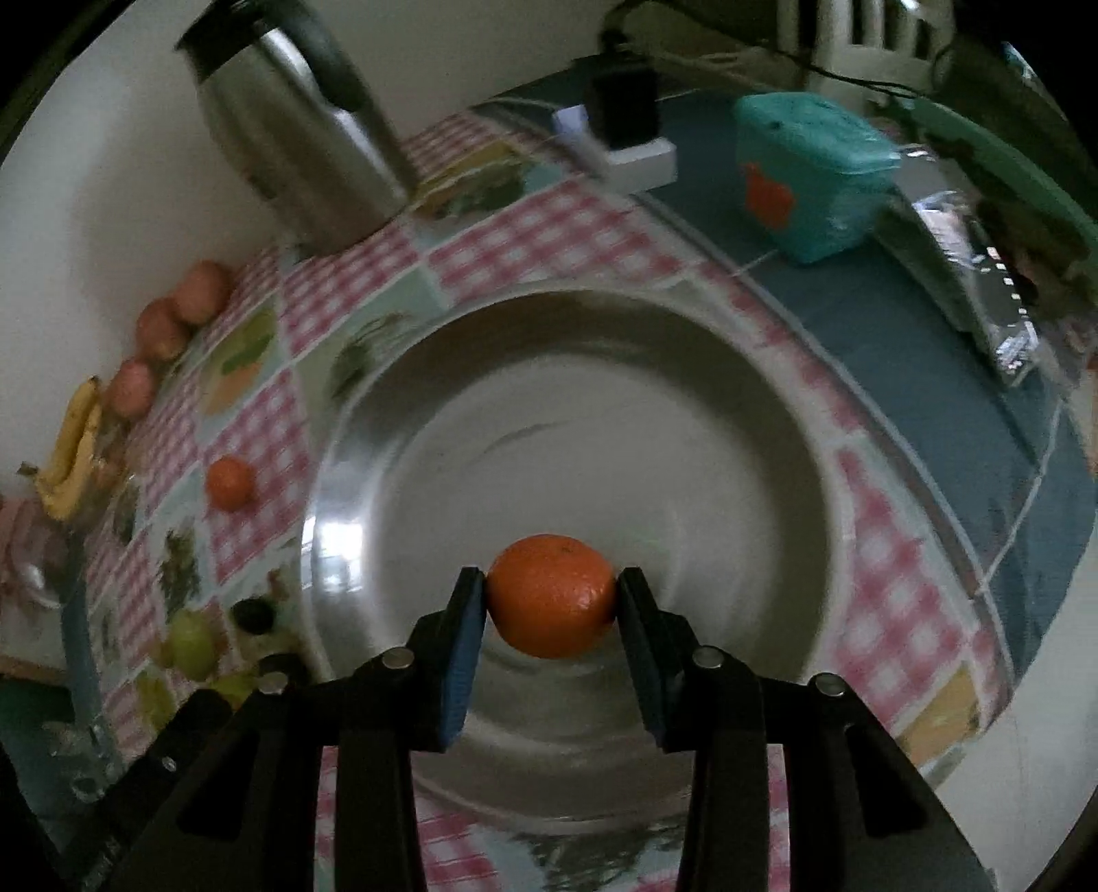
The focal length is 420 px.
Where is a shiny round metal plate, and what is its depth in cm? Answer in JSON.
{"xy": [611, 419], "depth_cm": 18.9}
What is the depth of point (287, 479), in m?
0.229
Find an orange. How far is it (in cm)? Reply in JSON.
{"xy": [550, 587], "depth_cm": 10.9}
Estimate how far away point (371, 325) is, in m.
0.248
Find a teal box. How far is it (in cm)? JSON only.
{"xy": [814, 165], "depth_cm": 12.7}
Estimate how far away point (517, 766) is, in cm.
14.2
